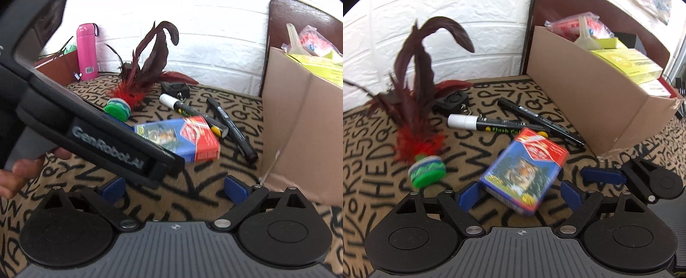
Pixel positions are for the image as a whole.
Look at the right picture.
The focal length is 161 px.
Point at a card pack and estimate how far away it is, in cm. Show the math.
Location: (524, 169)
Opposite edges: (500, 155), (550, 185)
Size in pixels = √((550 − 500)² + (185 − 155)²) = 58 px
Actual size ≈ 5.9 cm
Distance = focal length × actual size / size in pixels = 161 × 5.9 / 58 = 16.4 cm
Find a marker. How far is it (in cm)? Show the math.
Location: (493, 126)
Opposite edges: (447, 120), (550, 131)
Size in pixels = √((550 − 447)² + (131 − 120)²) = 104 px
Actual size ≈ 14.0 cm
Distance = focal length × actual size / size in pixels = 161 × 14.0 / 104 = 21.7 cm
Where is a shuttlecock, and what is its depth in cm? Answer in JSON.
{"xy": [426, 171], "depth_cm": 12.8}
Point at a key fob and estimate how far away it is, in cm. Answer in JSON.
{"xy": [452, 100], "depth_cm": 21.8}
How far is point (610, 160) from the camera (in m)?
0.22
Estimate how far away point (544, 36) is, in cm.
24.4
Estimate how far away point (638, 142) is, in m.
0.24
